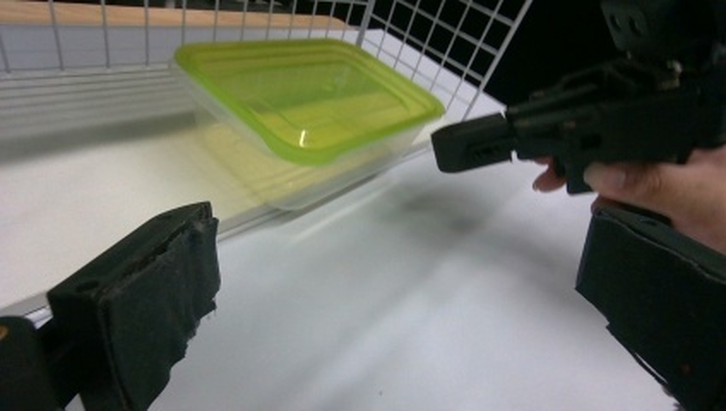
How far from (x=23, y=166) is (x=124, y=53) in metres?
0.134

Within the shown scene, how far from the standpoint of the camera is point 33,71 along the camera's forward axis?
0.728 feet

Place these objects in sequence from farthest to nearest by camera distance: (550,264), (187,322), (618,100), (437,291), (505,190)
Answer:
(505,190) → (550,264) → (437,291) → (618,100) → (187,322)

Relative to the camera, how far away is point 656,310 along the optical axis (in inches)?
2.77

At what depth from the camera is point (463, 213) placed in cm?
29.0

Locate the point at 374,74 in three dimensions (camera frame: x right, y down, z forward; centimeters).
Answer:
(0.8, -9.7, 27.4)

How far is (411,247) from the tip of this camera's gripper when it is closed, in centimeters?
13.2

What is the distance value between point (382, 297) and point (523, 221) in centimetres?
16.6

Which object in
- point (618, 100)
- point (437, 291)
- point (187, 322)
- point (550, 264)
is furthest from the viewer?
point (550, 264)

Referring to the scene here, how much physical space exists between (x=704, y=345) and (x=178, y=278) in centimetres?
9.5

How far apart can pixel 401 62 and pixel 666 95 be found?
0.341 metres

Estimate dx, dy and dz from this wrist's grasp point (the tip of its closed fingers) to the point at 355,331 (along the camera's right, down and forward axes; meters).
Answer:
(-0.013, 0.054, 0.069)

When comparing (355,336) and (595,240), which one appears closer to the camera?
(595,240)

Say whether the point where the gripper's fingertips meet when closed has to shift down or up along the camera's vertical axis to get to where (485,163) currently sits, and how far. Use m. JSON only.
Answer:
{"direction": "up", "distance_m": 0.030}

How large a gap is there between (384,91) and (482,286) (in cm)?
15.2

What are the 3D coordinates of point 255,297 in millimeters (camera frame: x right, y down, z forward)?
(-51, 44, 178)

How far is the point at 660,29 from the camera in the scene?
15.4 centimetres

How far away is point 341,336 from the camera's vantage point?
0.178 meters

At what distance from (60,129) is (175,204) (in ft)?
0.257

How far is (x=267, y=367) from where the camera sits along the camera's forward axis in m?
0.156

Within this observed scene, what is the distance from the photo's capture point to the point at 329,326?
0.591ft

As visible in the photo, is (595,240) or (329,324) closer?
(595,240)

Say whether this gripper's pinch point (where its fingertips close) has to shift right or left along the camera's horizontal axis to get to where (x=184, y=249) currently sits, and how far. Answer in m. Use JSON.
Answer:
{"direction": "left", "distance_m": 0.045}

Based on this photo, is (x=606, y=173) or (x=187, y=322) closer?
(x=187, y=322)

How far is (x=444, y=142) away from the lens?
0.656ft

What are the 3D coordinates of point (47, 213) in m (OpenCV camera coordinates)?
(-0.135, 0.003, 0.158)

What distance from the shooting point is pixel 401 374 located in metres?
0.174
